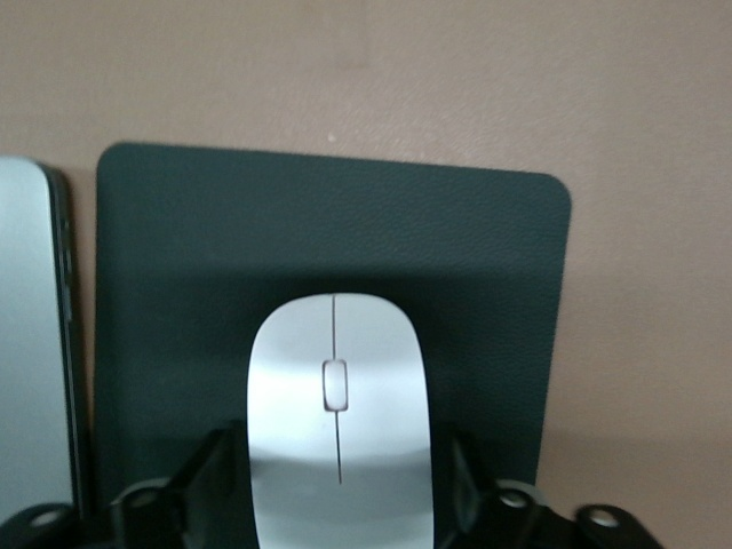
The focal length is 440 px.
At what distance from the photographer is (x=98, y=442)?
0.514 feet

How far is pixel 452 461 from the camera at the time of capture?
0.477ft

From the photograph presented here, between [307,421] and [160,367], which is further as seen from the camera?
[160,367]

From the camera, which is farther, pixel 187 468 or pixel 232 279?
pixel 232 279

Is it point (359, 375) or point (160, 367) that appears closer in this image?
point (359, 375)

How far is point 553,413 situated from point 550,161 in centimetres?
8.6

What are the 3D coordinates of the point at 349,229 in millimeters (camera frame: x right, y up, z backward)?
(-7, 17, -147)

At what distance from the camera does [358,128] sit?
0.144 m

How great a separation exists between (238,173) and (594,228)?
0.119 meters

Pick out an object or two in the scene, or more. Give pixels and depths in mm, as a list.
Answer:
- white mouse (337, 412): 131 mm

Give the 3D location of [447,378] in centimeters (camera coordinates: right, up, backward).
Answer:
(2.7, -3.4, -15.3)

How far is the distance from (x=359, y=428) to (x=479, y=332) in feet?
0.172

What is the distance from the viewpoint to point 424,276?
14.9 centimetres

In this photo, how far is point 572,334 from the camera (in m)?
0.152

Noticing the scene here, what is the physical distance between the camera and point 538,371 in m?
0.152

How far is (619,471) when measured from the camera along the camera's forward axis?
15.7 centimetres

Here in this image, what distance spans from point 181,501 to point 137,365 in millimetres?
56

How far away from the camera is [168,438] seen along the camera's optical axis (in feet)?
0.513
